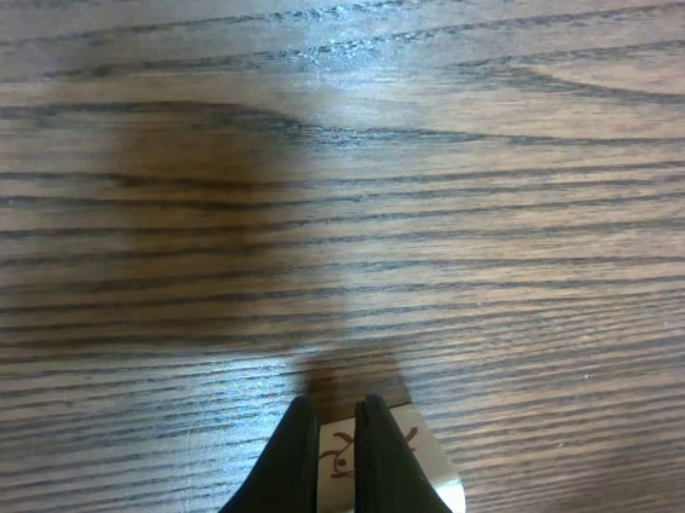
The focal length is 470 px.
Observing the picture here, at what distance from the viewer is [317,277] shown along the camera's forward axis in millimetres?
107

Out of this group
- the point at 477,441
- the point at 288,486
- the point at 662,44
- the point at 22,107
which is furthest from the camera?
the point at 477,441

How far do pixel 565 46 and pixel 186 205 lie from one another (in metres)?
0.09

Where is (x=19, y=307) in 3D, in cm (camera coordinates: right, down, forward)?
(-6.9, 1.1, 9.6)

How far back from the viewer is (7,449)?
0.339 feet

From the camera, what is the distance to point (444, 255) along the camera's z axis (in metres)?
0.11

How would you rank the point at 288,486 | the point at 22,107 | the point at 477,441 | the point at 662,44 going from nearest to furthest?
the point at 288,486
the point at 22,107
the point at 662,44
the point at 477,441

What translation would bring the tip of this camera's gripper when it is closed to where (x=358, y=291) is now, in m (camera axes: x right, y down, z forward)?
(0.007, -0.026, 0.015)

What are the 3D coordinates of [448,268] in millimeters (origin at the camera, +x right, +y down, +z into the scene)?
(26, 3, 114)

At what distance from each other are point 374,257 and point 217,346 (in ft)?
0.14

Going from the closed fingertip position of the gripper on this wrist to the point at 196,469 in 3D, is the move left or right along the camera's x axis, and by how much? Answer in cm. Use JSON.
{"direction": "left", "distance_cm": 3.4}

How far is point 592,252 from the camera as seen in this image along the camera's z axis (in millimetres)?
121

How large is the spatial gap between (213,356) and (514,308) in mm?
76

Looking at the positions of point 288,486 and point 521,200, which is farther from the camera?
point 521,200

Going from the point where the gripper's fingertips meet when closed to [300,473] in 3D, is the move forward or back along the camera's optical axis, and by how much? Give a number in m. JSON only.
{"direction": "back", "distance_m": 0.030}

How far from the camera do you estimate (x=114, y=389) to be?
0.10m

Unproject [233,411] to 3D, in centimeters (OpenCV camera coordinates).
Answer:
(-2.7, 3.8, 11.2)

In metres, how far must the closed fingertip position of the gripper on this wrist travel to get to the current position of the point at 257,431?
0.03

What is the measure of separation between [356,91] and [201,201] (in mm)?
40

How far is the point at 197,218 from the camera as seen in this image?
0.323 feet

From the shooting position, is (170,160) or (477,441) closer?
(170,160)

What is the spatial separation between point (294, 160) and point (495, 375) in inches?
3.06

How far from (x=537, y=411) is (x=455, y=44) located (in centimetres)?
9.9

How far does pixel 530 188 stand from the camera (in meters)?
0.11

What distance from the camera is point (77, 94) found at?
0.288 feet

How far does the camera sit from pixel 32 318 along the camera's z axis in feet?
0.32

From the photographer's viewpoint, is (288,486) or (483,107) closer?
(288,486)
